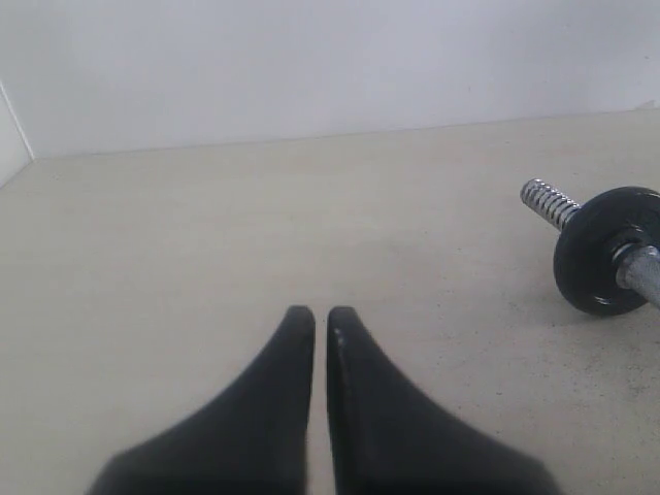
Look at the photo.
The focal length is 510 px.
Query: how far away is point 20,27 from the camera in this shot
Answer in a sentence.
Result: That's 54.3 centimetres.
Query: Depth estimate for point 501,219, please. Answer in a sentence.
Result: That's 43.6 centimetres.
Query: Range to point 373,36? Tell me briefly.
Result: Roughly 56.0 centimetres from the viewpoint.
